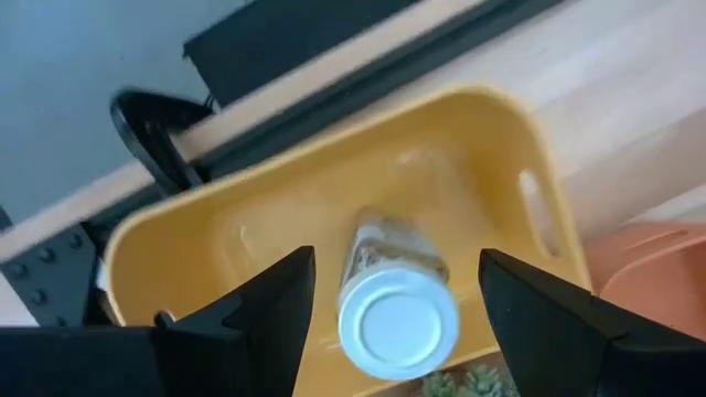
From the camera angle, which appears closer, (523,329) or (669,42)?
(523,329)

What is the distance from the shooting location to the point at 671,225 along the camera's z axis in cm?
20.8

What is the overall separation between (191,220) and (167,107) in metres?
0.074

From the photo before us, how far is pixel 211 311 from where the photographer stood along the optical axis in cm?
6.6

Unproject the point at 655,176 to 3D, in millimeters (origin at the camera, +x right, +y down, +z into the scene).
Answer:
(194, -17, 229)

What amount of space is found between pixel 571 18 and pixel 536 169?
0.121 metres

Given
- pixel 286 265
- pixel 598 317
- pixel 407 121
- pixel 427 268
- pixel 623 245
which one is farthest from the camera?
pixel 623 245

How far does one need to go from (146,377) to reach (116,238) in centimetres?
14.5

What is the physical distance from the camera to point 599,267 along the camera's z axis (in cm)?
19.7

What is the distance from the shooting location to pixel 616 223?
9.22 inches

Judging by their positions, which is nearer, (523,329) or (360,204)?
(523,329)

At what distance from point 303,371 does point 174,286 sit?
101mm

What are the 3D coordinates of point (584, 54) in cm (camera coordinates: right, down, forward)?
(14.0, -9.1, 21.7)

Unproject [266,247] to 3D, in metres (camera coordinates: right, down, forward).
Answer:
(-0.058, 0.029, 0.231)

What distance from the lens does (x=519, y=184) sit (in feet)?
0.588

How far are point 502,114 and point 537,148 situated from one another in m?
0.021

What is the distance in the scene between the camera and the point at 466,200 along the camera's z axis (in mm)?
227

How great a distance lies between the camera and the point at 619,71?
219 mm

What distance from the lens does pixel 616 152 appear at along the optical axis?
0.226m

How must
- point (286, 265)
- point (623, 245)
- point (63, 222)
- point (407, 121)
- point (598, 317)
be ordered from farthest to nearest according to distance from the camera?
1. point (63, 222)
2. point (623, 245)
3. point (407, 121)
4. point (286, 265)
5. point (598, 317)

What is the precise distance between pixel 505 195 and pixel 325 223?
0.109 metres

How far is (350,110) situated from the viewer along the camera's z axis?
22.2 cm

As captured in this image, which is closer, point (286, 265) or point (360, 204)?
point (286, 265)
